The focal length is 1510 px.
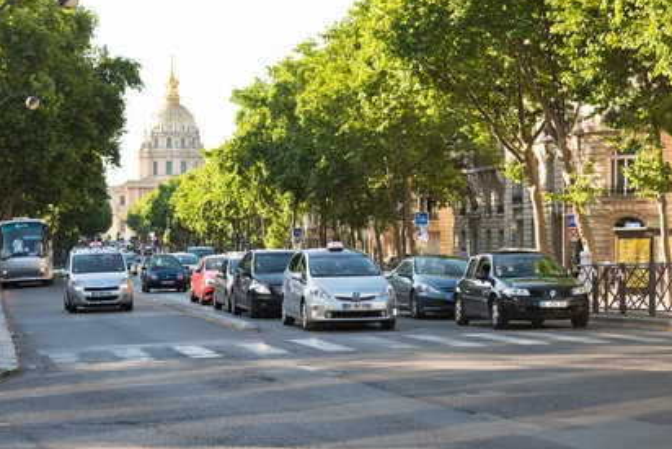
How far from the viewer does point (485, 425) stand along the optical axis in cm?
1283

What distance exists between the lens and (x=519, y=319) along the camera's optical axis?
2943 centimetres

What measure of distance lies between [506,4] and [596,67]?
4571 millimetres

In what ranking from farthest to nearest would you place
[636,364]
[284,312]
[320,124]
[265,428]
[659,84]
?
[320,124] → [659,84] → [284,312] → [636,364] → [265,428]

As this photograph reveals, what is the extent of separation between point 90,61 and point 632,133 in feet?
138

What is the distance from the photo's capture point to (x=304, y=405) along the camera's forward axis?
581 inches

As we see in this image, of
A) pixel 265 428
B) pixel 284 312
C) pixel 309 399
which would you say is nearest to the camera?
pixel 265 428

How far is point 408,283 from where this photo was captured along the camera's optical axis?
36.3 m

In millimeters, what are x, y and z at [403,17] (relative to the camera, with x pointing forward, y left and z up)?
(42167, -1884, 5775)

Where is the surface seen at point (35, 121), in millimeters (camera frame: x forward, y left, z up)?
(67760, 13615, 4654)

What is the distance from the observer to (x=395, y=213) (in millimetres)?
70859

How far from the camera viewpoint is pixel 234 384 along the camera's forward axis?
1736 cm

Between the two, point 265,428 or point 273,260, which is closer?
point 265,428

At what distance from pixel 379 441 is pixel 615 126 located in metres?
29.4

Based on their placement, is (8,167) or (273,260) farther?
(8,167)

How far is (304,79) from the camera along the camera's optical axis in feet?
256

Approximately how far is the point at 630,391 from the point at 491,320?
47.5 ft

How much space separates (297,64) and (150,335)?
52511 mm

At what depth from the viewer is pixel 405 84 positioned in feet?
146

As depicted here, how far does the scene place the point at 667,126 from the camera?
40971mm

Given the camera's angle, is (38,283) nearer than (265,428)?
No

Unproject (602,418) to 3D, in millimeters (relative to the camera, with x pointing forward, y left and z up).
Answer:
(13138, -2310, -1683)

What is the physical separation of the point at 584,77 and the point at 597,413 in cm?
2519
